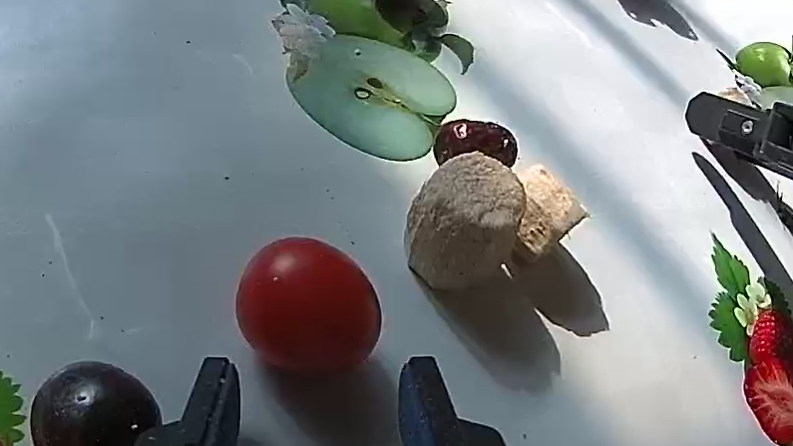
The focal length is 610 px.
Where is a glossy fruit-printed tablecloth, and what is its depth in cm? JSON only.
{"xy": [3, 140], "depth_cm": 15.6}
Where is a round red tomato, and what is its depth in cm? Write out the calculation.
Position in the image: (306, 304)
Endpoints: (235, 306), (380, 306)
Span in pixels = 380 − 235 = 145 px
Real span ≈ 3.0 cm
Distance from the camera = focal length × real span / span in pixels = 610 × 3.0 / 145 = 12.6 cm
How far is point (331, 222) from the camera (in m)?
0.17
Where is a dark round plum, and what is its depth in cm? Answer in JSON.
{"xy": [91, 420], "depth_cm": 10.4}
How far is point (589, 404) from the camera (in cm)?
15.1
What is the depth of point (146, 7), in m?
0.20
